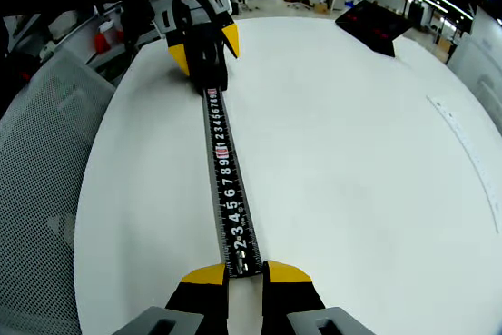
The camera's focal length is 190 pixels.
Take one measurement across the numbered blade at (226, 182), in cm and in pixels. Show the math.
Real span ≈ 2.4 cm
Opposite edges: (212, 186), (241, 179)
Apparent span = √((241 - 212)² + (186 - 179)²) = 30 px
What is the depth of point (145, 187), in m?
0.166
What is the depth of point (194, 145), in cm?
18.8
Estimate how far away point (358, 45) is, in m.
0.311
